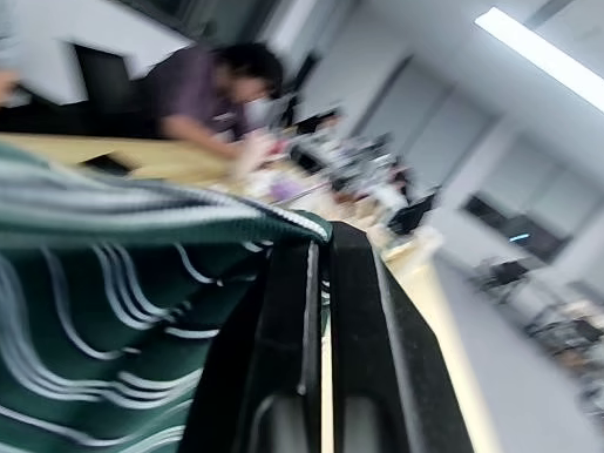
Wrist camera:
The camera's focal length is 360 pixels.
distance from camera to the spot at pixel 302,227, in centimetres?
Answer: The depth is 8.8 cm.
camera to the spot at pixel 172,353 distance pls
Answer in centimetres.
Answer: About 11.8 cm from the camera.
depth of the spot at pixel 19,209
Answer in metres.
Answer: I'd estimate 0.090 m.
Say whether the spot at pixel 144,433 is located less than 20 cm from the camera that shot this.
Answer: yes
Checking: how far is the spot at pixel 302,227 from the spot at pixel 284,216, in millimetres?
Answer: Around 5 mm, point to point.
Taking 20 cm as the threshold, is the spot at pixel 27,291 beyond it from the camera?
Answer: no
